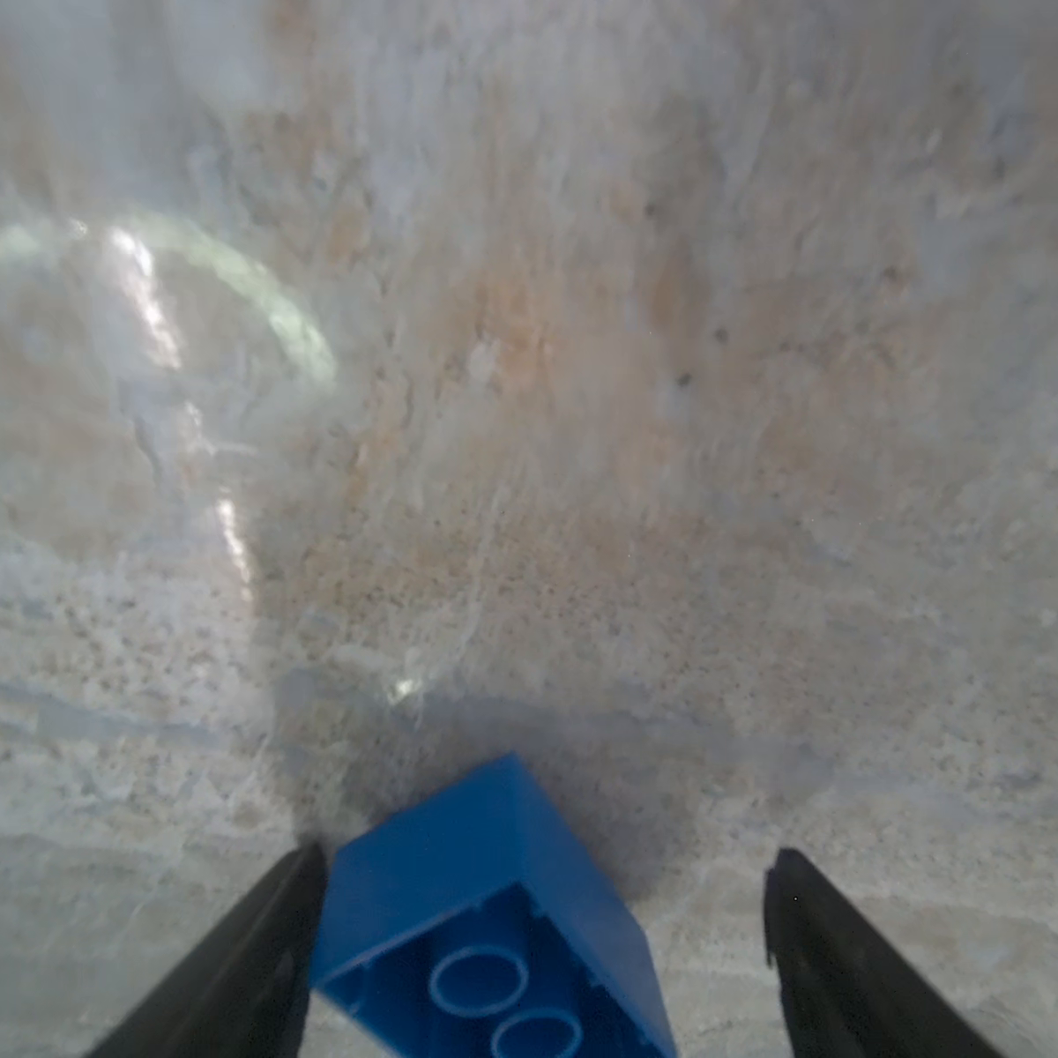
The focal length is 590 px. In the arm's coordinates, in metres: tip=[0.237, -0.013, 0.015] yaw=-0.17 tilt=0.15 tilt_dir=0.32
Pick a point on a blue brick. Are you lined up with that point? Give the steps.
Blue brick: pixel (489, 880)
Spot straight below the gripper: (539, 885)
Gap right in the image ≈ -0.008 m
Gap up in the image ≈ 0.019 m
Image right, in the arm's axes = (cos(yaw), sin(yaw)) = (cos(-0.17), sin(-0.17)) = (0.986, -0.169)
Image up, in the arm's axes = (-sin(yaw), cos(yaw)) = (0.169, 0.986)
Move = gap right × image right + gap up × image up = -0.008 × (0.986, -0.169) + 0.019 × (0.169, 0.986) = (-0.005, 0.020) m
Target = tip + move = (0.237, -0.013) + (-0.005, 0.020) = (0.232, 0.007) m
Length of the move = √((-0.005)² + 0.020²) = 0.021 m
Lined up (within 0.02 m)? 0.021 ≥ 0.02, so no
